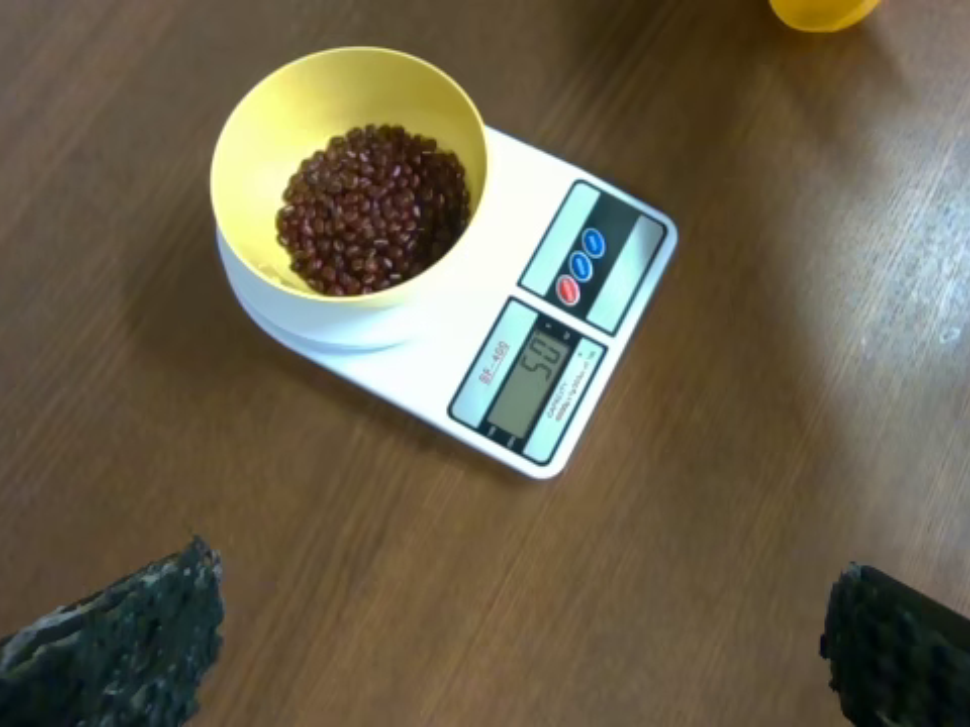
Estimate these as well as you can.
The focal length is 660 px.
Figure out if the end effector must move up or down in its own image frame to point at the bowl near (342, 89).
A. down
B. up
B.
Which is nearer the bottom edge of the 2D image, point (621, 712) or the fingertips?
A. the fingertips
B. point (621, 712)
B.
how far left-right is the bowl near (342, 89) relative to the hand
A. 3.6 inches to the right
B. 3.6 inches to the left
B.
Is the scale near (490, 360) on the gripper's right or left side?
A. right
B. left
B.
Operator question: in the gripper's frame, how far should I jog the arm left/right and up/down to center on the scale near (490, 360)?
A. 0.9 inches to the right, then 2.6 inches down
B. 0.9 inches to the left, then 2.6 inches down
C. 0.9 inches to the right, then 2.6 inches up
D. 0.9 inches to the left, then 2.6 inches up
B.
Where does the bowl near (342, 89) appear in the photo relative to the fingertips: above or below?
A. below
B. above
B.
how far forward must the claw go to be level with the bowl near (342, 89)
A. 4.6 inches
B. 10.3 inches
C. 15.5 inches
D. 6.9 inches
B.
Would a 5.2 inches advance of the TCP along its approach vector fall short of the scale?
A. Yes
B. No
A.
